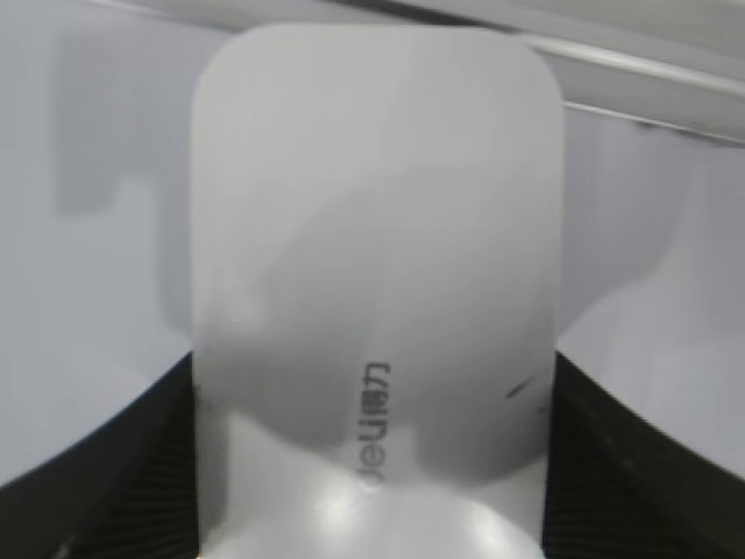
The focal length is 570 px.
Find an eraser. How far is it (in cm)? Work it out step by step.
Location: (373, 268)
Opposite edges: (192, 291), (559, 291)
Span in the image = 559 - 192 = 367 px
True span ≈ 6.3 cm
Distance = focal length · true span / span in the image = 570 · 6.3 / 367 = 9.8 cm
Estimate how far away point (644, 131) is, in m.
0.13
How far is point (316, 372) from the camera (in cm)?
9.8
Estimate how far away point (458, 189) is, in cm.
9.5
